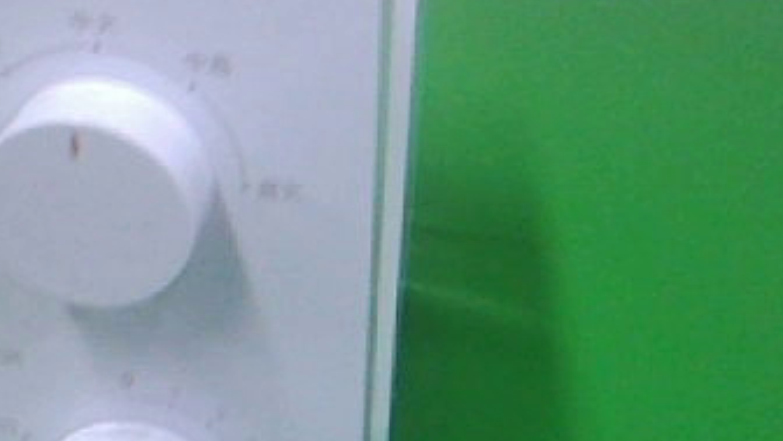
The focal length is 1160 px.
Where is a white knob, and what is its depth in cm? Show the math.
Location: (94, 187)
Edge pixels: (50, 292), (134, 87)
Apparent size = √((134 - 50)² + (292 - 87)²) = 222 px
True size ≈ 3.9 cm
Distance = focal length × true size / apparent size = 1160 × 3.9 / 222 = 20.4 cm
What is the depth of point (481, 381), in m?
0.460
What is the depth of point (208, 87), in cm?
19.9
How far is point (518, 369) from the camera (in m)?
0.469
